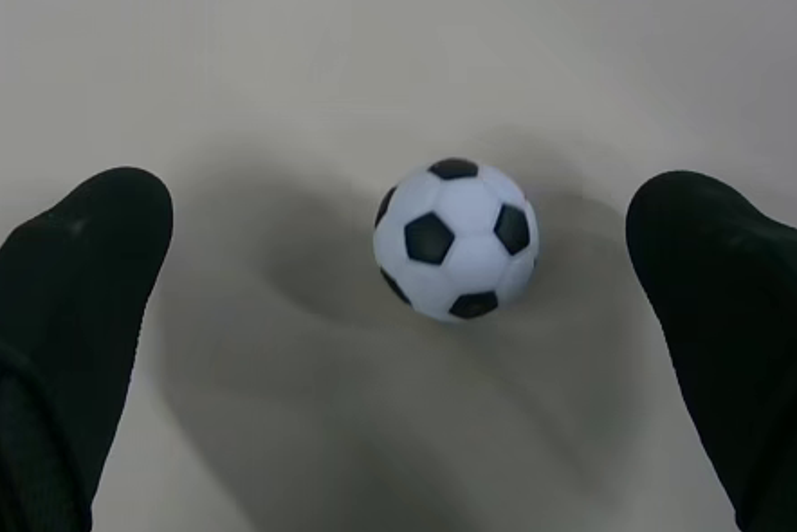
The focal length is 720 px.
Input: For a two-finger grasp, how wide is the soccer ball seen at x=457, y=233?
Output: To fit around the soccer ball seen at x=457, y=233, the fingers should spread 2.2 cm.
Input: how far away is the soccer ball seen at x=457, y=233 from the camera in this shot
Output: The distance between the lens and the soccer ball seen at x=457, y=233 is 9.0 cm.
